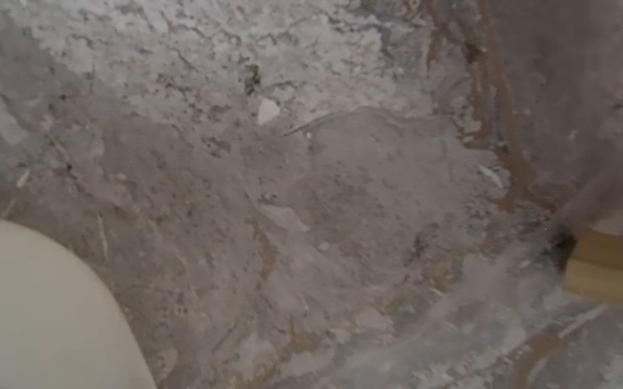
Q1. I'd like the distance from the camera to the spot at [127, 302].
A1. Roughly 12.0cm.

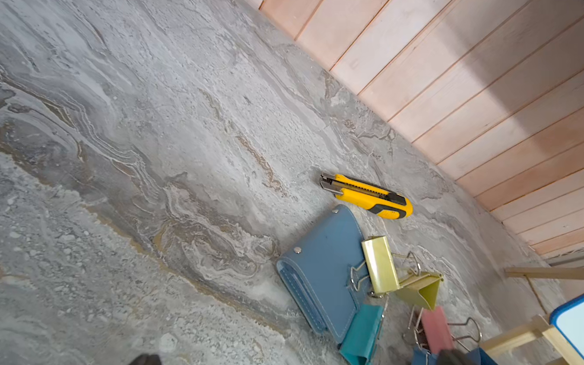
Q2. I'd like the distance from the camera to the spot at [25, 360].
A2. Roughly 13.9cm.

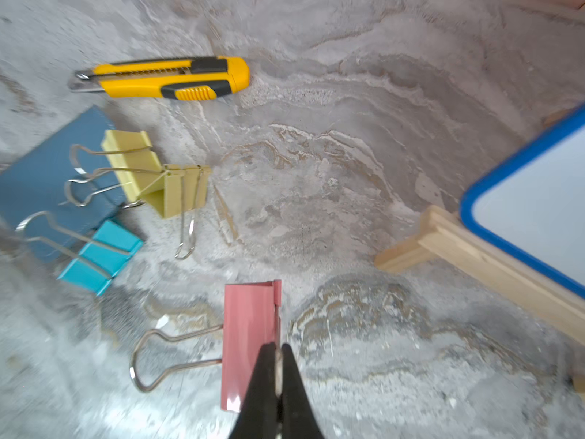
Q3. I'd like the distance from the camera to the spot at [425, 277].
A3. Roughly 22.1cm.

